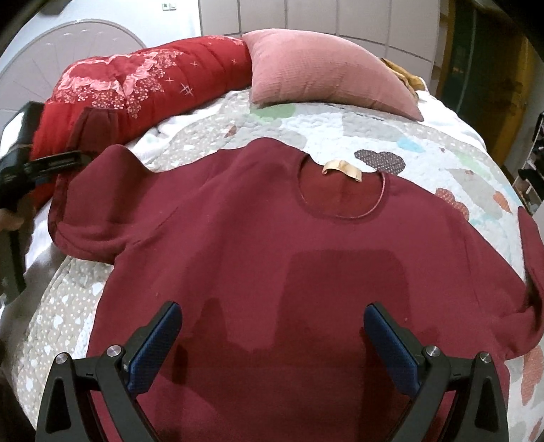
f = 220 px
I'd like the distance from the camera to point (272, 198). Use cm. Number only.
21
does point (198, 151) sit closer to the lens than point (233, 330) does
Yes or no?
No
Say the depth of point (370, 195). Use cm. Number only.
21
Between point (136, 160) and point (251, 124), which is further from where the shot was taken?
point (251, 124)
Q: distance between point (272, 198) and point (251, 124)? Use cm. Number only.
19
